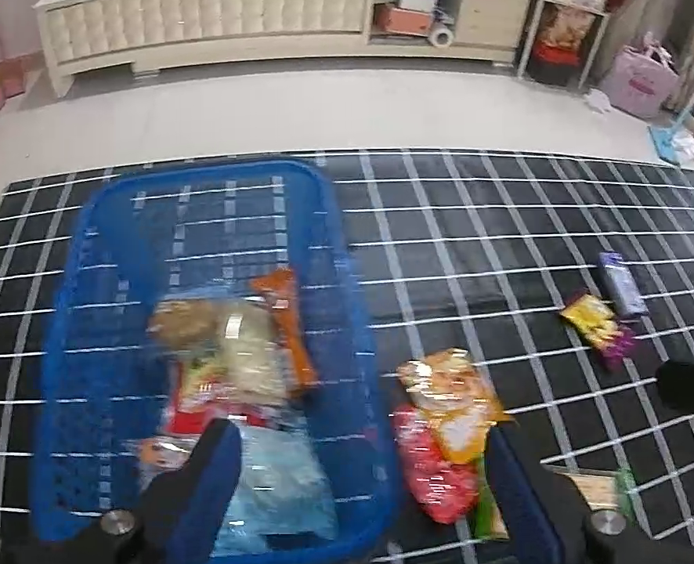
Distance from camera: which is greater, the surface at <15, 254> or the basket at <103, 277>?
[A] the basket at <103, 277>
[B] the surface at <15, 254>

B

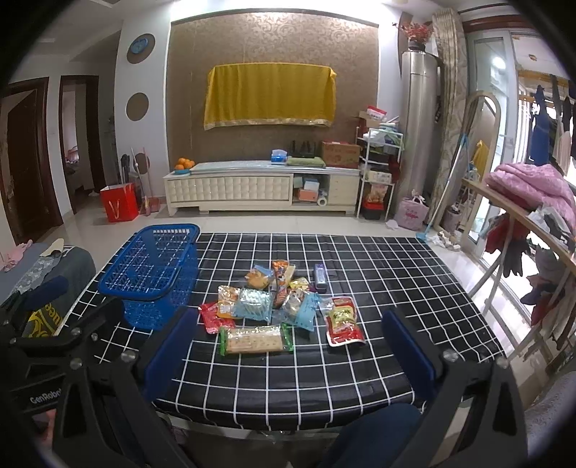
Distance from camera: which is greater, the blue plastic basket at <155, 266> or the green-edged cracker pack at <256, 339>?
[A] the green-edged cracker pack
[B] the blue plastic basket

B

